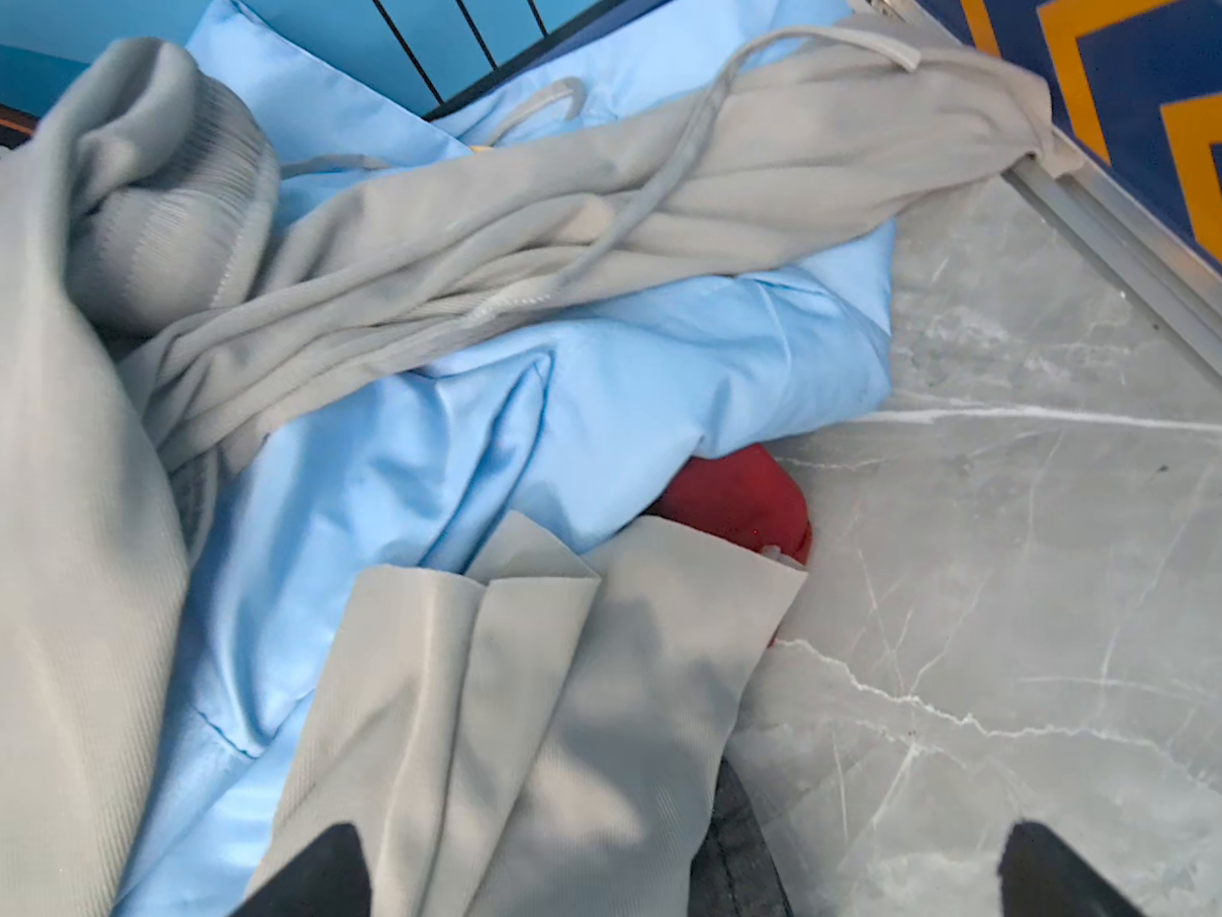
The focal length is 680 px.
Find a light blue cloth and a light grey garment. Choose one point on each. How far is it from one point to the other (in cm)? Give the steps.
Light blue cloth: pixel (559, 418), depth: about 21.9 cm
Light grey garment: pixel (526, 700), depth: about 18.2 cm
Difference in the image plane: about 7.3 cm
Depth difference = 21.9 - 18.2 = 3.7 cm
Straight-line distance = sqrt(difference in the image plane^2 + depth difference^2) = sqrt(7.3^2 + 3.7^2) = 8.2 cm
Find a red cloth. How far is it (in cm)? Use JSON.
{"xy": [735, 498], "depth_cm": 24.6}
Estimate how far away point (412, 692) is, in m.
0.178
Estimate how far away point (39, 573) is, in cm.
15.7
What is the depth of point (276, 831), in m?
0.176
